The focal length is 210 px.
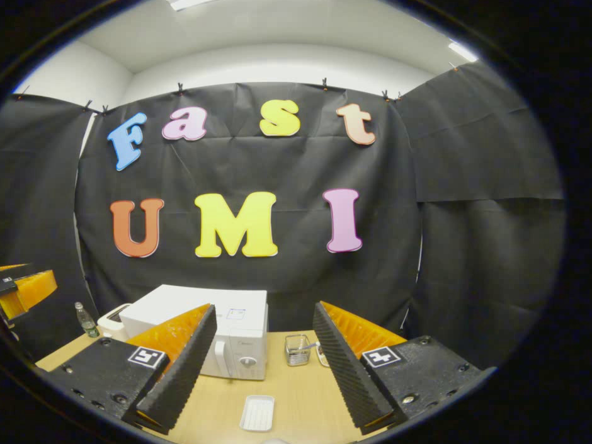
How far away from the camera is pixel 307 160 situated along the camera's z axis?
34.87 inches

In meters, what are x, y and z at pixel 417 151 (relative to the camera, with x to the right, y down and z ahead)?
(0.672, -0.423, 0.881)

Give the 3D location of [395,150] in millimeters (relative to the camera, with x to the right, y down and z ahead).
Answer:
(545, -427, 922)

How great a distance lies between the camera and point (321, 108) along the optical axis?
0.905 meters

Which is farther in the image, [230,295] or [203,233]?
[203,233]

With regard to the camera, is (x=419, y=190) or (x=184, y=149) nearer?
(x=184, y=149)

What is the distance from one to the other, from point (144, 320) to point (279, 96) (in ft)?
4.009

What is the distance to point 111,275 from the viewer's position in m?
0.698

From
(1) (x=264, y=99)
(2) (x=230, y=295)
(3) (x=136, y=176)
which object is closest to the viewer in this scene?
(2) (x=230, y=295)

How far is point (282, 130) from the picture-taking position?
2.880ft

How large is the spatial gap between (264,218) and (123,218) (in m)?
0.720

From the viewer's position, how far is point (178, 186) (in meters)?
0.782

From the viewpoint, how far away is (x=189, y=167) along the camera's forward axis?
31.11 inches

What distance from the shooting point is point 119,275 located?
71.1 centimetres

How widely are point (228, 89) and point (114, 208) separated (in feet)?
3.115

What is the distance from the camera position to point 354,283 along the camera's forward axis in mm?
888

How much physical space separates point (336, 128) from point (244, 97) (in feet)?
1.668

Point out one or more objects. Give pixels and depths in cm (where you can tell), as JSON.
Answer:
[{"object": "wire mesh holder", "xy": [298, 349]}, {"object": "white microwave oven", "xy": [242, 335], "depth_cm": 38.1}, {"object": "small glass bottle", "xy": [85, 319]}, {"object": "small white rectangular tray", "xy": [257, 413]}, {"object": "white appliance", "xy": [112, 324], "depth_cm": 33.1}]
